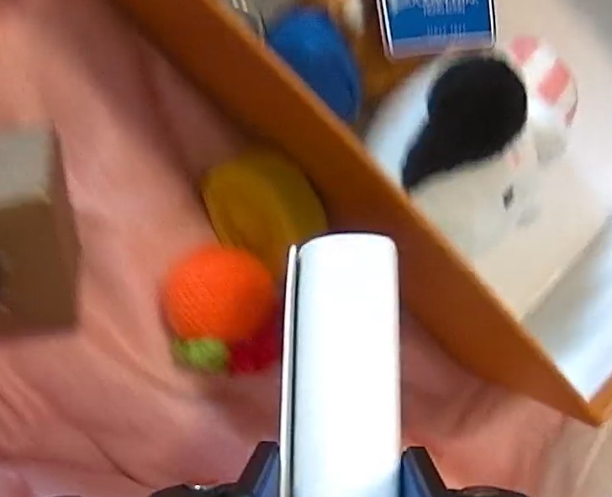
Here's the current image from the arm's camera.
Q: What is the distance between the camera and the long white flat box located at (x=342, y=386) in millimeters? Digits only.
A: 135
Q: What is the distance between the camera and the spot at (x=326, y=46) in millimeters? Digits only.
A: 209
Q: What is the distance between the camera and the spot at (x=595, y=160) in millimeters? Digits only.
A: 291
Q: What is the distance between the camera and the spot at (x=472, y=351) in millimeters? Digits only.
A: 238
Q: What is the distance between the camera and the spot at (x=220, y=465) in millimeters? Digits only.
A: 239
